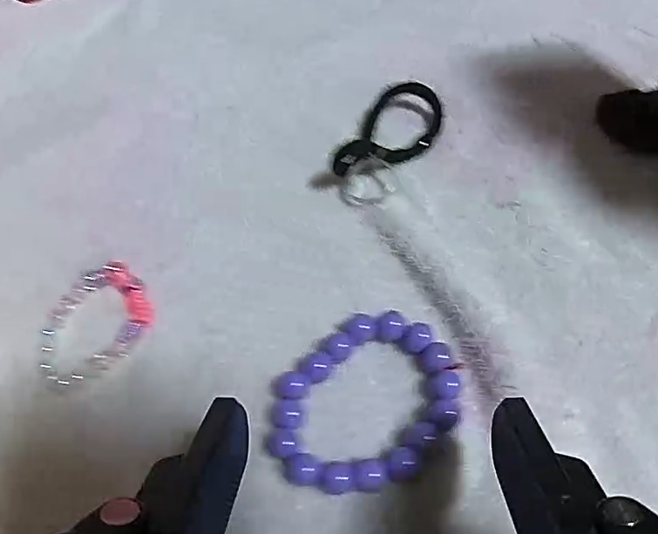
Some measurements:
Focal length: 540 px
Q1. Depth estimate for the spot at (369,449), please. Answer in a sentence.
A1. I'd say 0.148 metres.

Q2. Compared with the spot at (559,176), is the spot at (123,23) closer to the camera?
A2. No.

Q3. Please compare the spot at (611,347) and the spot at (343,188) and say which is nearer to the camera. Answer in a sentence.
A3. That would be the spot at (611,347).

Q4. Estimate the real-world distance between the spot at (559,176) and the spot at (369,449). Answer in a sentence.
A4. It comes to 0.135 metres.

